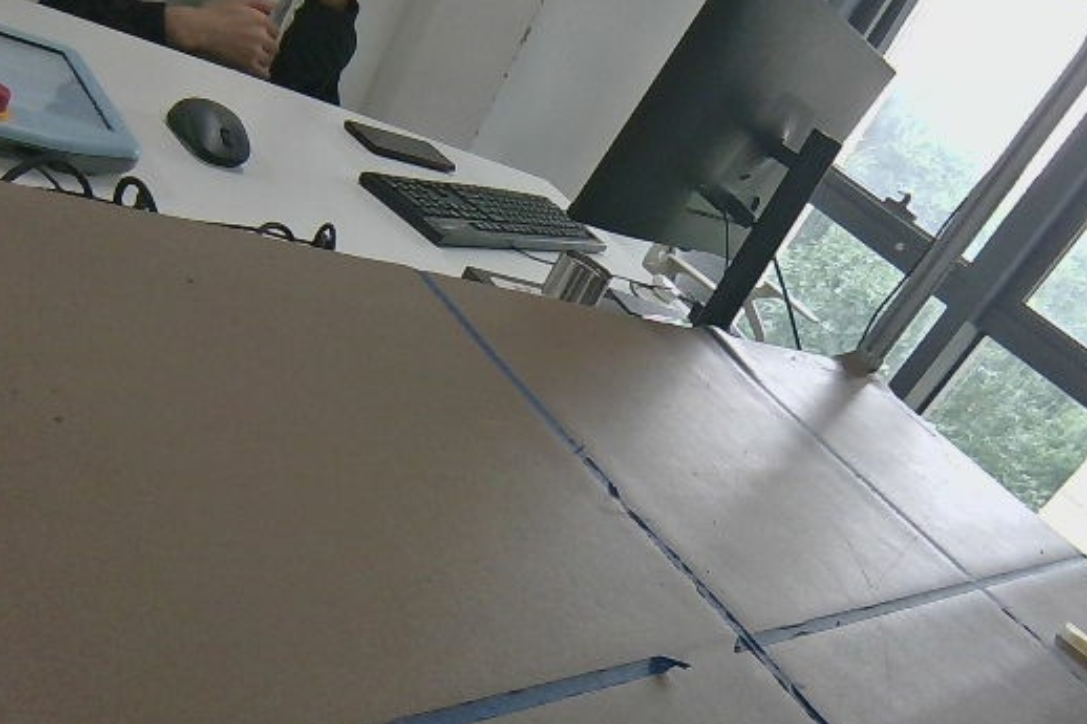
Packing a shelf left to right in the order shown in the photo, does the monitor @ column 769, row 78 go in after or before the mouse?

after

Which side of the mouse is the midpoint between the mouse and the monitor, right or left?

right

